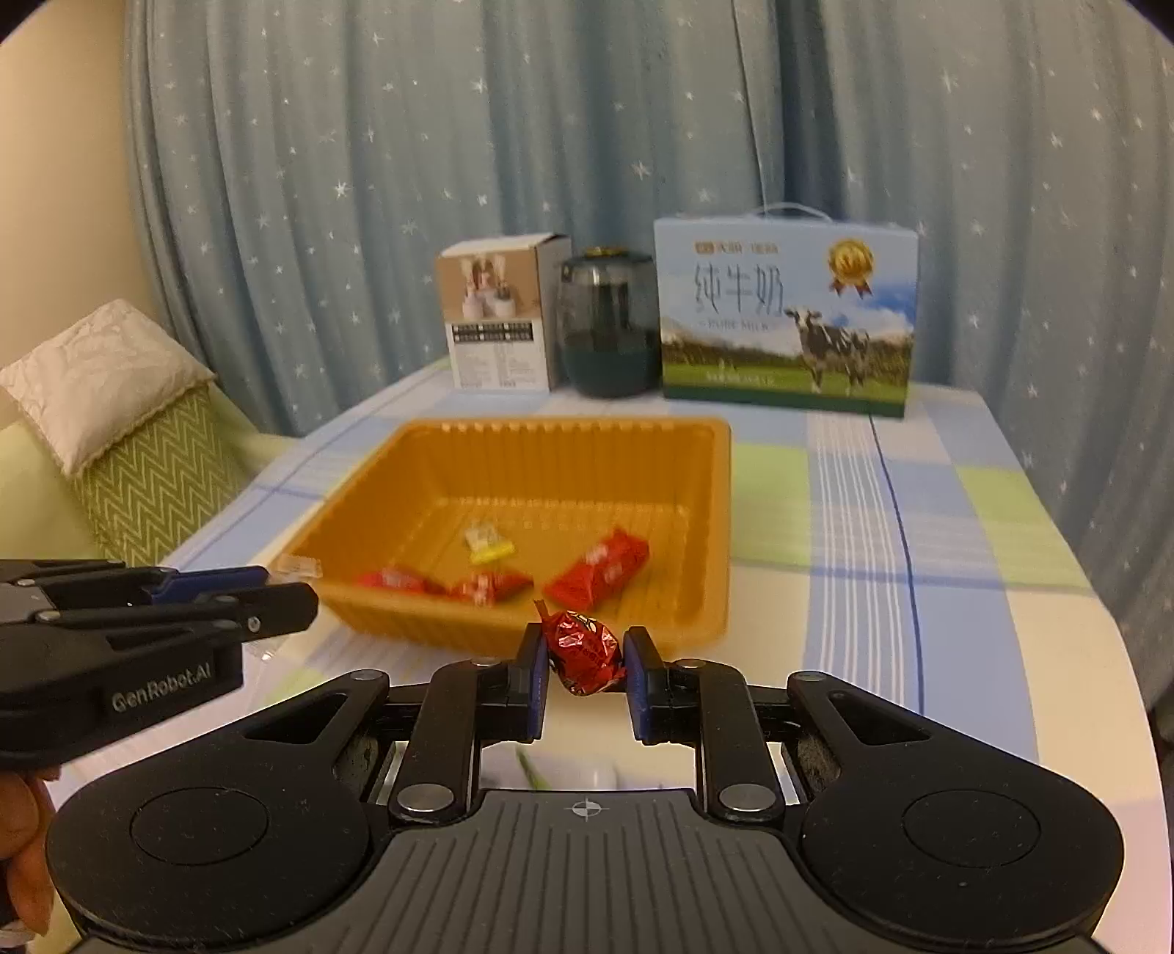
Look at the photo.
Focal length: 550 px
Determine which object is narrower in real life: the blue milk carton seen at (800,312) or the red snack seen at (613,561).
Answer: the red snack
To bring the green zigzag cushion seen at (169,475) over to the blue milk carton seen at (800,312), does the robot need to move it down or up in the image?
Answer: up
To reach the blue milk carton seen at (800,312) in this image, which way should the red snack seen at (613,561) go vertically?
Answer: up
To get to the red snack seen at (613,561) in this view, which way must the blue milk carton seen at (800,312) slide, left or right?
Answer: left
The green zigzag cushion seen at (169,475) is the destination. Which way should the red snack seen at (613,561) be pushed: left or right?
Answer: left
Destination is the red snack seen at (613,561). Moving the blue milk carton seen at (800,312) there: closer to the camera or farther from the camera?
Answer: closer
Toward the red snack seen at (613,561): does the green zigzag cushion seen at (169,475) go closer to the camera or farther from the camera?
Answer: closer
